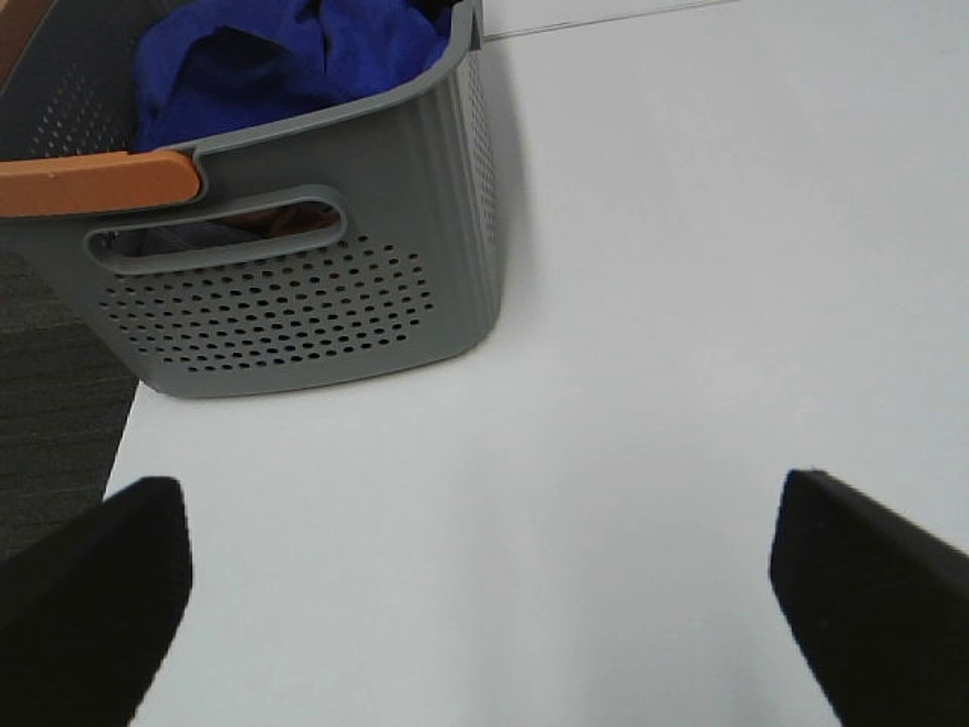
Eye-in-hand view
Relative to the gripper, where exactly is the orange handle: left/right, above/below, ahead/behind?
[1] right: 155 mm, then up: 19 mm, then forward: 213 mm
[2] left: 155 mm, then up: 19 mm, then forward: 213 mm
Answer: 2
Determine the lateral and vertical displacement of the end effector required to align it with the royal-blue towel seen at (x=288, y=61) in the tool frame.
[1] right: 118 mm, then up: 63 mm
[2] left: 118 mm, then down: 63 mm
[3] right: 118 mm, then down: 63 mm
[4] left: 118 mm, then up: 63 mm
Answer: 4
Is the grey perforated basket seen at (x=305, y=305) to the gripper's left or to its right?
[1] left
[2] right
Answer: 1
Tell me whether the jaws would still fall short of the royal-blue towel once pushed 170 mm along their axis.
[1] Yes
[2] No
Answer: 1
How far forward along the gripper's pointing direction does the grey perforated basket sit relative to the gripper's fingertips?
[1] 452 mm
[2] 747 mm
[3] 273 mm
Answer: 3
